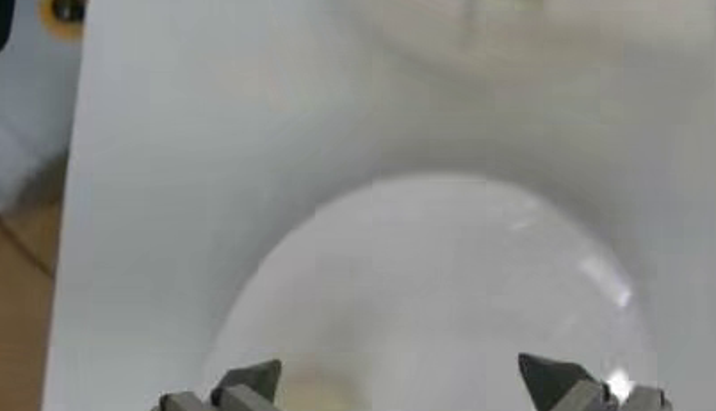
Question: Depth to pixel (583, 80), please. Measure in inches. Round it.
Answer: 17 inches

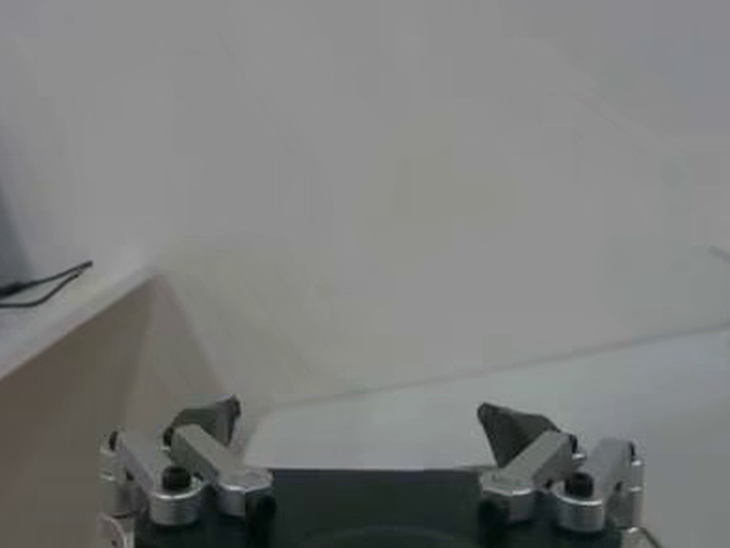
Question: Depth to pixel (465, 112), please. Measure in inches. Round it.
Answer: 24 inches

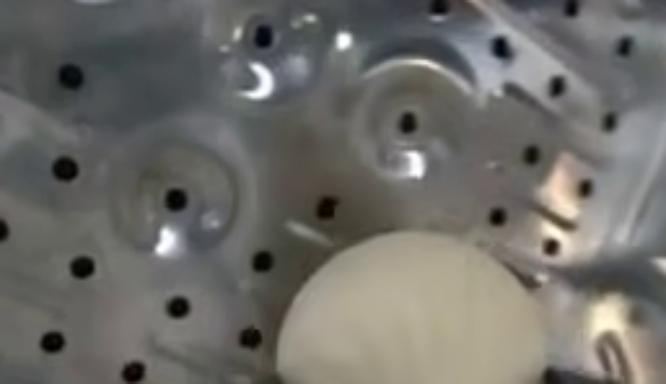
Question: Depth to the perforated tray at (68, 97), please. Measure in inches. Round it.
Answer: 9 inches

